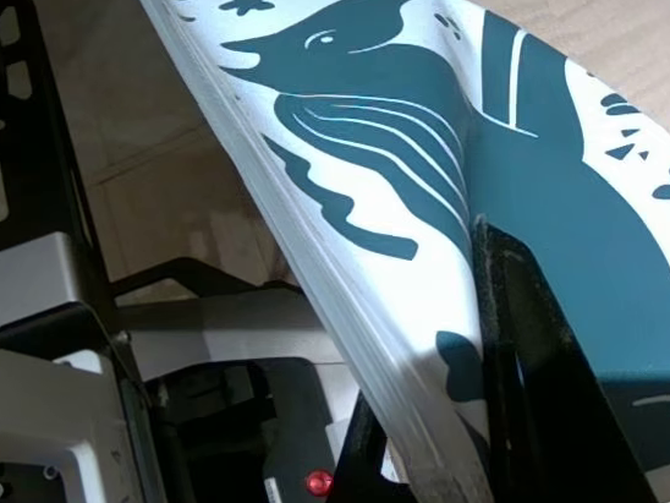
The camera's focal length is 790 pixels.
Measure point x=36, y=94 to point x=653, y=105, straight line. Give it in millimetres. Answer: approx 449 mm
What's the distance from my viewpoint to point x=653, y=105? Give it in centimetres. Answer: The depth is 30.3 cm.
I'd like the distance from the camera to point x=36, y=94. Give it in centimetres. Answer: Around 59.1 cm.
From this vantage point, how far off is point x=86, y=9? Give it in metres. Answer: About 1.378 m.
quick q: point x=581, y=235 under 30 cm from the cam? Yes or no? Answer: yes
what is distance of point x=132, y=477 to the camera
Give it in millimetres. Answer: The camera is 501 mm from point x=132, y=477.
